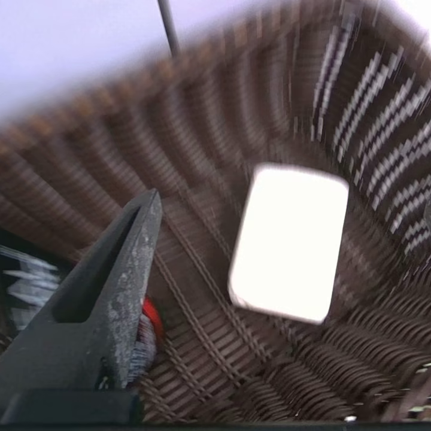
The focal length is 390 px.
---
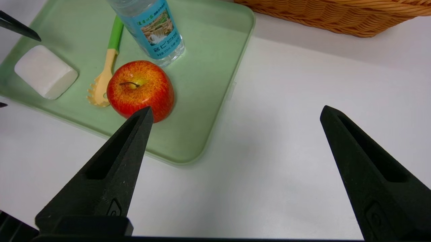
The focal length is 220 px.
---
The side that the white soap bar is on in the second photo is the left.
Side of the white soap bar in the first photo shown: right.
